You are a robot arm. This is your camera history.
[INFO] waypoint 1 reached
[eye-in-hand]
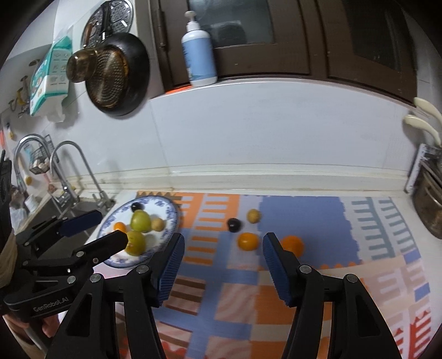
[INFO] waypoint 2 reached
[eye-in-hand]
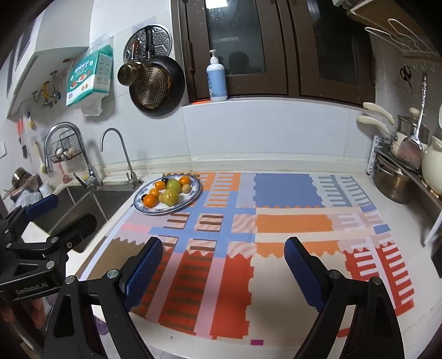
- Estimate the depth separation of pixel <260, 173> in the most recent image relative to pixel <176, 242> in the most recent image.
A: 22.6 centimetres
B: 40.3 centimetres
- A: 22.6 centimetres
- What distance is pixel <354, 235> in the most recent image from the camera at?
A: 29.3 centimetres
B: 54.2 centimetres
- A: 29.3 centimetres
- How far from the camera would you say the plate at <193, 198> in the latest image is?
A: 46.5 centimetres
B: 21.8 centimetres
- A: 46.5 centimetres
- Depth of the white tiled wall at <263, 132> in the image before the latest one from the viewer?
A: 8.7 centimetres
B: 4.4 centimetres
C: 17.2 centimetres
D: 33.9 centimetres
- D: 33.9 centimetres
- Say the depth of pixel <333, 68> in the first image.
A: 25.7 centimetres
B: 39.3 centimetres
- A: 25.7 centimetres
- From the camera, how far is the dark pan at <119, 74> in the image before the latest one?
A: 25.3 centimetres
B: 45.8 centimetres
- A: 25.3 centimetres
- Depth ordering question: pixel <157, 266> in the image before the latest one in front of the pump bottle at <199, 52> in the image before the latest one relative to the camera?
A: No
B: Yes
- B: Yes
